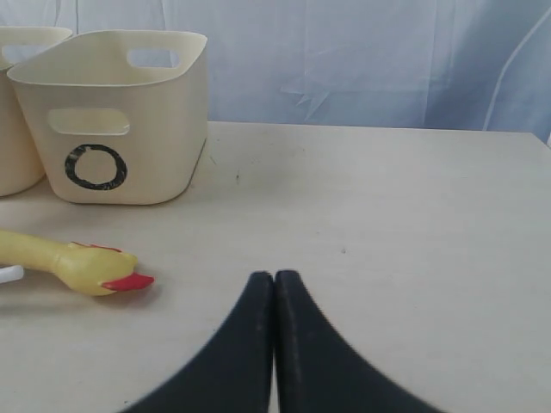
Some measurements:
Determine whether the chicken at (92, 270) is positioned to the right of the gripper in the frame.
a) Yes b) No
b
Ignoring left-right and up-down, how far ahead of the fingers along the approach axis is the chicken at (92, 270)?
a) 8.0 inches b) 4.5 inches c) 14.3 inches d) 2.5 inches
a
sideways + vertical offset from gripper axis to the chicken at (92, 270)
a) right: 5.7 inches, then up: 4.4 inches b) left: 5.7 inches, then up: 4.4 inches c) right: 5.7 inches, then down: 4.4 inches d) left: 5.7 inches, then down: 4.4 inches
d
